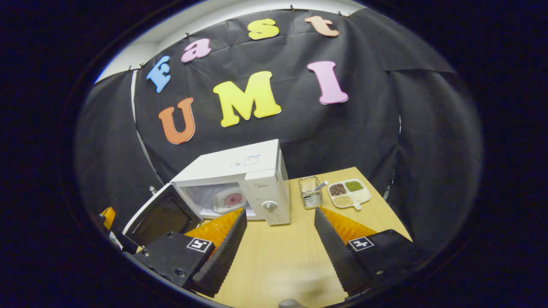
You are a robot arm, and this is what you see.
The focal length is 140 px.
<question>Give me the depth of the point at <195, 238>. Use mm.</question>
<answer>68 mm</answer>
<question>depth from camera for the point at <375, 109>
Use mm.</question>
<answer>592 mm</answer>
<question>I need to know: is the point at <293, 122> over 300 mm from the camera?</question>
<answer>Yes</answer>
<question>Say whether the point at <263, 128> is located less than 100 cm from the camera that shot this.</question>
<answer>Yes</answer>
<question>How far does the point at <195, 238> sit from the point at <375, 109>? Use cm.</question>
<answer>90.9 cm</answer>
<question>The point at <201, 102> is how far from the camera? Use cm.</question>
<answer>64.7 cm</answer>
